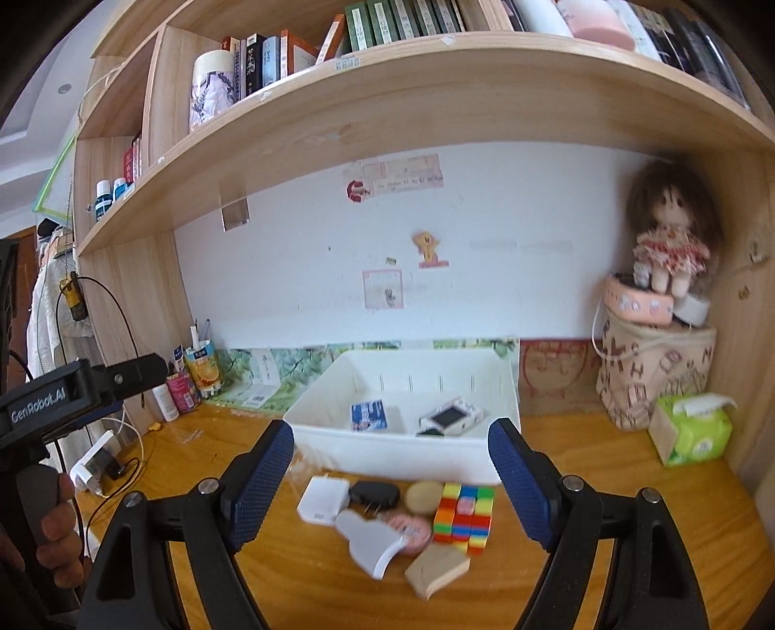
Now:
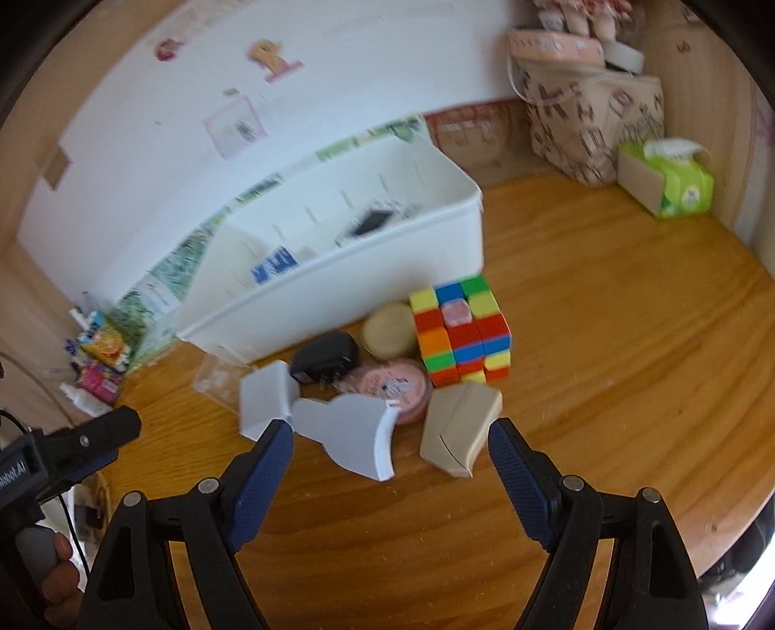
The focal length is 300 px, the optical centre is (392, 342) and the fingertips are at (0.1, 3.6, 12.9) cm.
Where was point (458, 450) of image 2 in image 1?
[427, 579]
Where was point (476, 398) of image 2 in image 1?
[453, 557]
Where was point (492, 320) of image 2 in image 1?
[483, 518]
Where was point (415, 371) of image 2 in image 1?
[427, 527]
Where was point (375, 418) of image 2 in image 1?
[389, 542]
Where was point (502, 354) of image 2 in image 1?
[480, 539]
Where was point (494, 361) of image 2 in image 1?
[475, 542]
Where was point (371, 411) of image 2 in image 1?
[389, 537]
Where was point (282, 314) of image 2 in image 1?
[361, 454]
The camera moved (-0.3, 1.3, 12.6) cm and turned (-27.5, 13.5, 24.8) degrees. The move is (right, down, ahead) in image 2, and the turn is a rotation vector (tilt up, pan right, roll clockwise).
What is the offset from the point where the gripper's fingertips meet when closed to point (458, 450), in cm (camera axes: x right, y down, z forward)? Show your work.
Match in image 1: (427, 579)
Lens distortion: too large to triangulate
Estimated depth ≈ 16.5 cm
Right of the camera ≈ 3.9 cm
Down from the camera ≈ 6.3 cm
From the fingertips = (right, down, depth) − fingertips = (3.9, 6.3, 16.5) − (0.1, 3.6, 12.9) = (3.8, 2.7, 3.6) cm
Would closing now pinch that exact spot? no
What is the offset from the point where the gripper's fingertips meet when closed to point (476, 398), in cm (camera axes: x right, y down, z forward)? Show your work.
Match in image 1: (453, 557)
Lens distortion: too large to triangulate
Estimated depth ≈ 18.0 cm
Right of the camera ≈ 5.3 cm
Down from the camera ≈ 3.5 cm
From the fingertips = (right, down, depth) − fingertips = (5.3, 3.5, 18.0) − (0.1, 3.6, 12.9) = (5.2, -0.1, 5.1) cm
Would closing now pinch that exact spot? no
